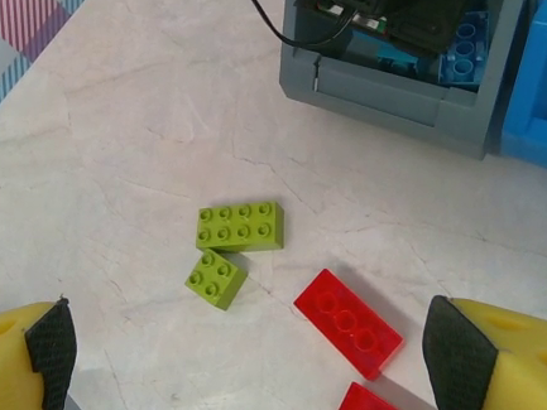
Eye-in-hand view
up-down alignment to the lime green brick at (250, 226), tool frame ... Down by 15 cm
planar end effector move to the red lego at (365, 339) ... Right by 7 cm; down by 17 cm
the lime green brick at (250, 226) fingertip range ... 27 cm
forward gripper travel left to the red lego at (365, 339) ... 15 cm
